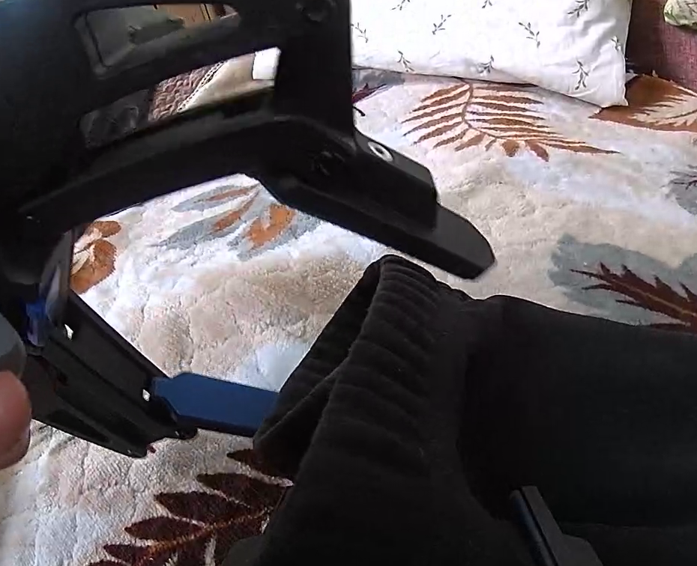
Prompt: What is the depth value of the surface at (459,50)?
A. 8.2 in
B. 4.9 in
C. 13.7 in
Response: C. 13.7 in

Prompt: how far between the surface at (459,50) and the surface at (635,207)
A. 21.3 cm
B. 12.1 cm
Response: A. 21.3 cm

